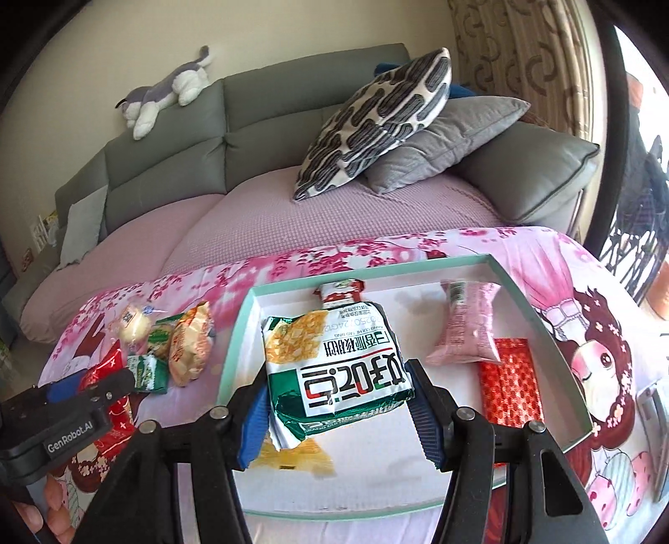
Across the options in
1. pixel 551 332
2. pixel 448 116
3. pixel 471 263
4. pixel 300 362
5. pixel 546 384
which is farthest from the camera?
pixel 448 116

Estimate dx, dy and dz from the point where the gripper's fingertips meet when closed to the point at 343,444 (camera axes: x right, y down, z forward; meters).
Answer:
(0.002, 0.077, 0.044)

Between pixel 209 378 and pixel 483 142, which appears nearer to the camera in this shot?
pixel 209 378

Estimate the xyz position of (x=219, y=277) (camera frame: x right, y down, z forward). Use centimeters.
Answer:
(-18.3, -2.8, 36.3)

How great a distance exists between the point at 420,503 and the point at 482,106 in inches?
24.62

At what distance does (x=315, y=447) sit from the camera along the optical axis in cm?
17.3

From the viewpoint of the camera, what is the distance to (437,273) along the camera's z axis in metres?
0.28

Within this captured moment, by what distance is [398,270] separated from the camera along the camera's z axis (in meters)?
0.28

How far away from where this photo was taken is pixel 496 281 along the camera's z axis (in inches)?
10.17

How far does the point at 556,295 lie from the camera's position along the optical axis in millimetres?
234

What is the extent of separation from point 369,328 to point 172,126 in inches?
47.81

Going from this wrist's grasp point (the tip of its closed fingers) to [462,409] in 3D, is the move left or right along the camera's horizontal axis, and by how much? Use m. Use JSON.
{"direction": "right", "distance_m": 0.041}

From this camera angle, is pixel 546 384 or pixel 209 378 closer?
pixel 546 384

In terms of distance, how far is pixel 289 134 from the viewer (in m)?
0.77

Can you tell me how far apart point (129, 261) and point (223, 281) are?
462mm

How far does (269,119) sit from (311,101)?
0.560ft

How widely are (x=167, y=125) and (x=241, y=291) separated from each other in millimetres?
1033

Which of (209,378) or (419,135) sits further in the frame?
(419,135)

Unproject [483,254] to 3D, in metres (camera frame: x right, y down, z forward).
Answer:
(0.170, -0.049, 0.268)

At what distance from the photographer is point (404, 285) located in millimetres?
288

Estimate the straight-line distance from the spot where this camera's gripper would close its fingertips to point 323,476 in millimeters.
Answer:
100

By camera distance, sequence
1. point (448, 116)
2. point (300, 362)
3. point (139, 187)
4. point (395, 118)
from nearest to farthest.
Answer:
point (300, 362) < point (395, 118) < point (448, 116) < point (139, 187)

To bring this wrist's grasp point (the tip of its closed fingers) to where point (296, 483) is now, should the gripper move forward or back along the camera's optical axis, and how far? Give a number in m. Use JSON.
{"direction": "forward", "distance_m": 0.023}

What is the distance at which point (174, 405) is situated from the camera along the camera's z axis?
21.2 centimetres

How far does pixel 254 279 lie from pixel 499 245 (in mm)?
354

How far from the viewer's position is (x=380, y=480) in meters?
0.15

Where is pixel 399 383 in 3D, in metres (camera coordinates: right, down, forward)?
(0.023, 0.034, 0.094)
